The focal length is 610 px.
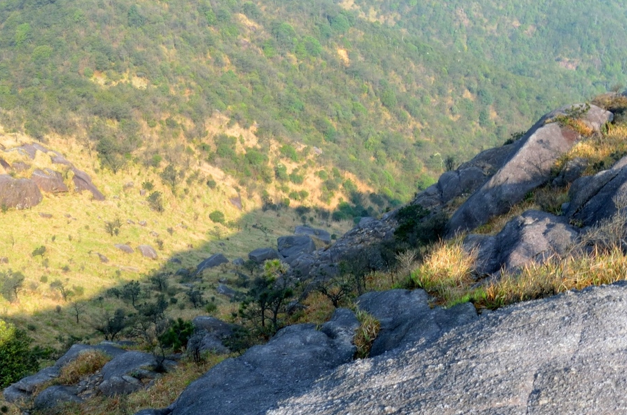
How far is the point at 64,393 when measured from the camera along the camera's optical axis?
54.3 feet

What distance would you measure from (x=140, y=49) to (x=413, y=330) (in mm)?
76503

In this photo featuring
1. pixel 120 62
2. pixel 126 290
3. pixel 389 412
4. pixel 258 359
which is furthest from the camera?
pixel 120 62

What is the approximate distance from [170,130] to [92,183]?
17035mm

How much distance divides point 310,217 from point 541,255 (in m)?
58.1

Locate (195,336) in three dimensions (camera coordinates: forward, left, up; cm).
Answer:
(1835, 327, -368)

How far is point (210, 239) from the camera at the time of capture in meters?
56.4

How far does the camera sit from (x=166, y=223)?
55615 millimetres

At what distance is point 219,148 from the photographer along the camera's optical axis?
70578 mm

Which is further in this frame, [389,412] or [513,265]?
[513,265]

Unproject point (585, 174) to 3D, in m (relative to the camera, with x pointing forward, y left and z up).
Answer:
(16.96, -7.97, 0.96)

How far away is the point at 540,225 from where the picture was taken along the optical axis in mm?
12530

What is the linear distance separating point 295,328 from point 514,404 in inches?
290

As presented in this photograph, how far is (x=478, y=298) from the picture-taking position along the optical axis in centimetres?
770

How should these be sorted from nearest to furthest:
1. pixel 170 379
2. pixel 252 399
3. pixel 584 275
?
1. pixel 584 275
2. pixel 252 399
3. pixel 170 379

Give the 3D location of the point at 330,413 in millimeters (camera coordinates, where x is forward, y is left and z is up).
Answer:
(5240, -165, -1732)

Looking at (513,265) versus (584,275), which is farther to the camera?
(513,265)

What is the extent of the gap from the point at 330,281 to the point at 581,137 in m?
10.5

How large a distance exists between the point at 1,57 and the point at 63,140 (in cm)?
2232

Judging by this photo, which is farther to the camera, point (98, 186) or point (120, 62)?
point (120, 62)

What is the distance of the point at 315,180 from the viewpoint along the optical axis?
74787 mm

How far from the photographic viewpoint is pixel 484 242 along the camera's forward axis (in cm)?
1386

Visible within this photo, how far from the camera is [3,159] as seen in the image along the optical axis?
48.0 meters
